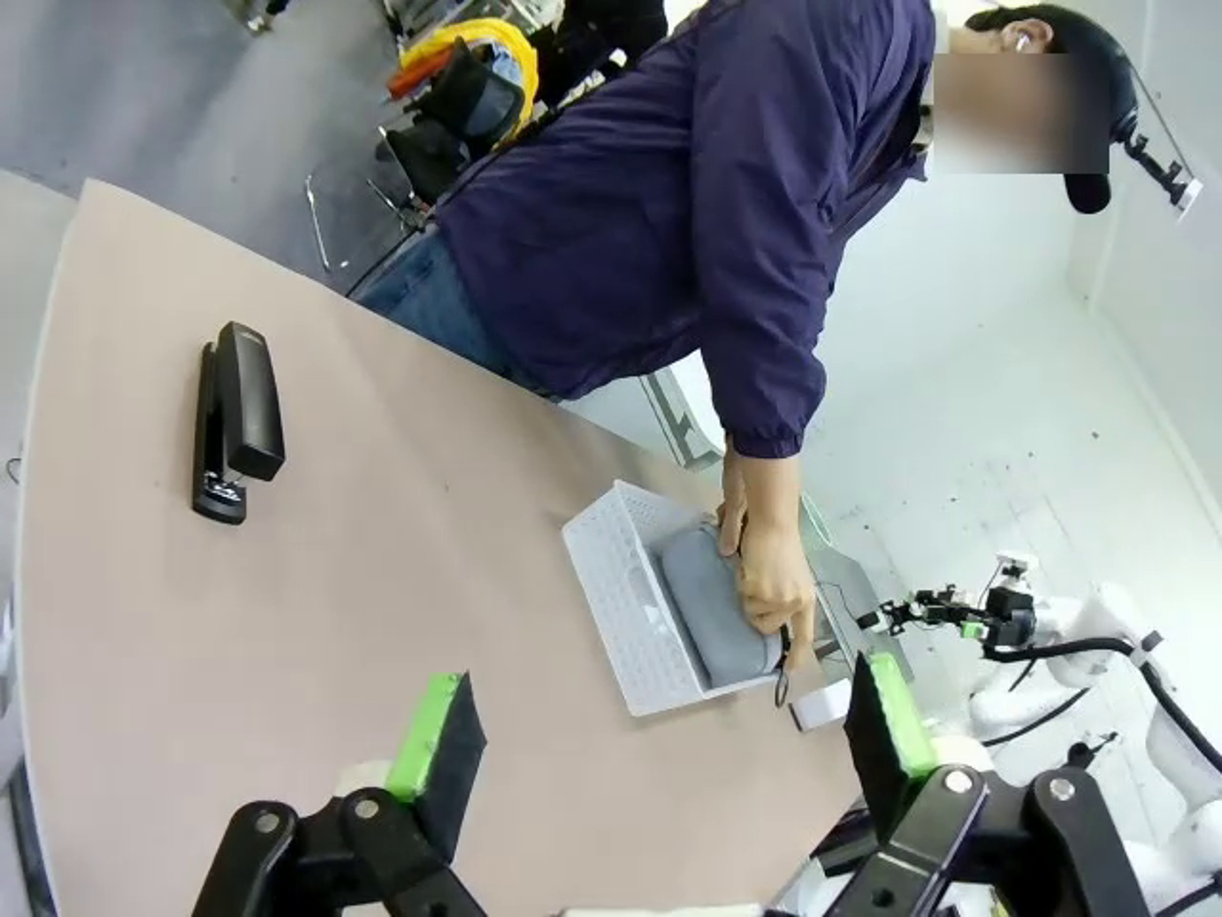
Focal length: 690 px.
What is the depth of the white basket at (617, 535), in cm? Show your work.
Physical size ≈ 21.0 cm
Opposite edges: (620, 482), (702, 698)
Size in pixels = sqrt((702 - 620)^2 + (698 - 482)^2) = 231 px
Distance from the camera = focal length * physical size / size in pixels = 690 * 21.0 / 231 = 62.7 cm
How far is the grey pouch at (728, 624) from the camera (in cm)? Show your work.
Physical size ≈ 18.2 cm
Opposite edges: (686, 532), (752, 676)
Size in pixels = sqrt((752 - 686)^2 + (676 - 532)^2) = 158 px
Distance from the camera = focal length * physical size / size in pixels = 690 * 18.2 / 158 = 79.5 cm
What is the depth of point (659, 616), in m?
0.594
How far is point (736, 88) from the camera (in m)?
0.543
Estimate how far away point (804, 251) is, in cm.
58.6
